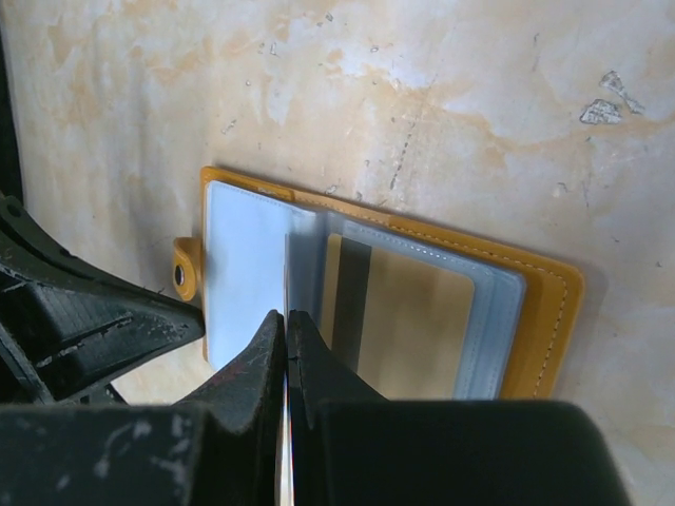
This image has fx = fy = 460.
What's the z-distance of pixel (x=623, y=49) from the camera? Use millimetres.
About 106 mm
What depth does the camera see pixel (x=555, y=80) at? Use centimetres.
About 11.6 cm
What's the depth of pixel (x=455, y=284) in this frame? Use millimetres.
About 136 mm
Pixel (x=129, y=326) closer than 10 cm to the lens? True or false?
False
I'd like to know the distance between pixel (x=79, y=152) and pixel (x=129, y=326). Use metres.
About 0.158 m
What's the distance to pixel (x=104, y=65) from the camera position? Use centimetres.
About 25.8 cm
